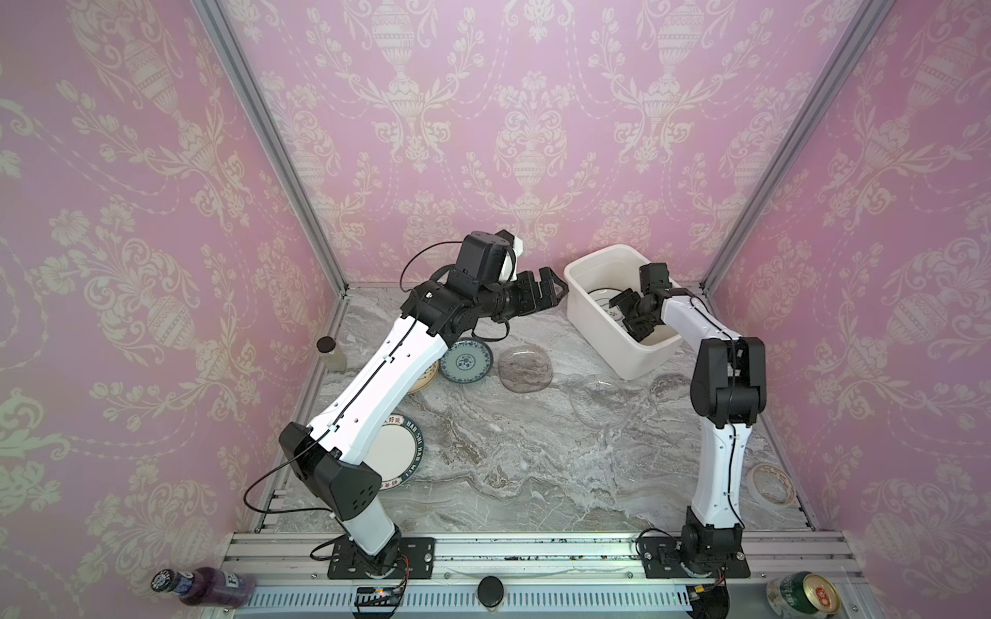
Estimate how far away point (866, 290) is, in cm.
73.9
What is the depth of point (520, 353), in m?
1.07
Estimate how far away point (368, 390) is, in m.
0.45
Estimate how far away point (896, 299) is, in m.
0.68
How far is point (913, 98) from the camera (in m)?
0.65
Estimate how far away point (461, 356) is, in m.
1.06
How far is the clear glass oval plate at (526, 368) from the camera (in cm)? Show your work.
Edges: (498, 368), (554, 368)
True span ≈ 15.3 cm
Span in pixels = 554 - 498 = 56 px
Focal length ≈ 380 px
Depth = focal length × true span / span in pixels = 380 × 15.3 / 56 = 103.8 cm
